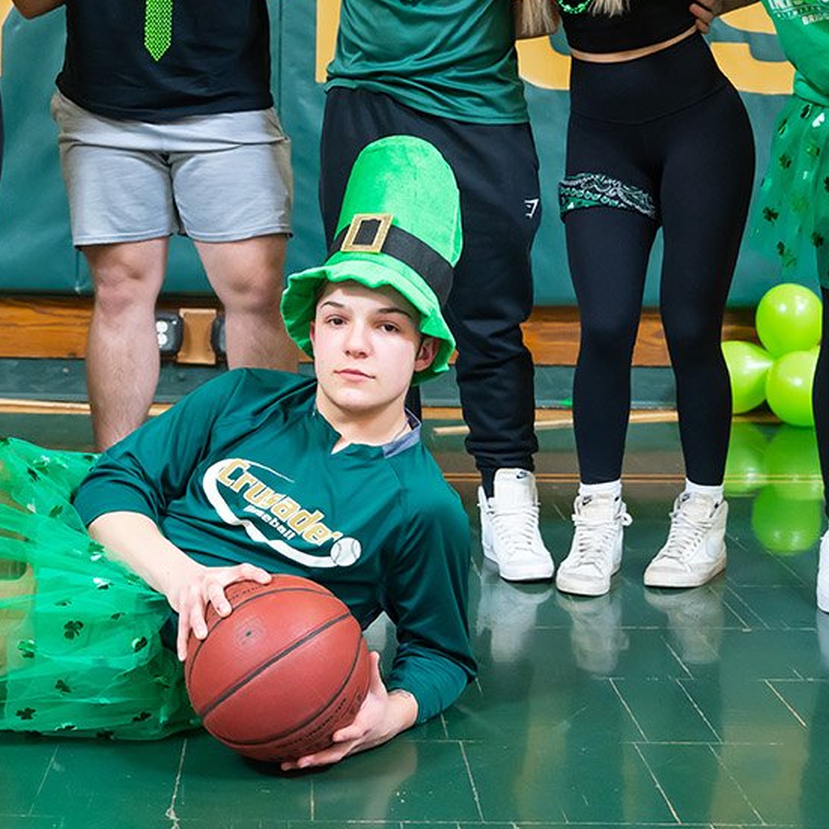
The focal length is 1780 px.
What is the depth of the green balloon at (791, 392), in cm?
588.7
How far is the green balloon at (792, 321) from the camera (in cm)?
601.2
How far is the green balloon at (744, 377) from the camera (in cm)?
597.7
